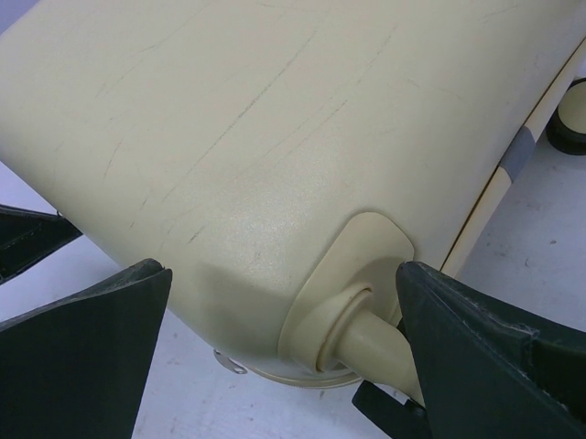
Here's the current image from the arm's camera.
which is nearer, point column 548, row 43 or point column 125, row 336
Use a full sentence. Between point column 548, row 43 and point column 125, row 336, the one closer to the camera is point column 125, row 336.
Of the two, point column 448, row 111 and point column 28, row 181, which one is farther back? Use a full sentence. Of the pair point column 448, row 111 and point column 28, row 181, the one farther out is point column 28, row 181.
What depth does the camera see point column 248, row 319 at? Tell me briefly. From the lens, point column 248, row 319 is about 16.3cm away.
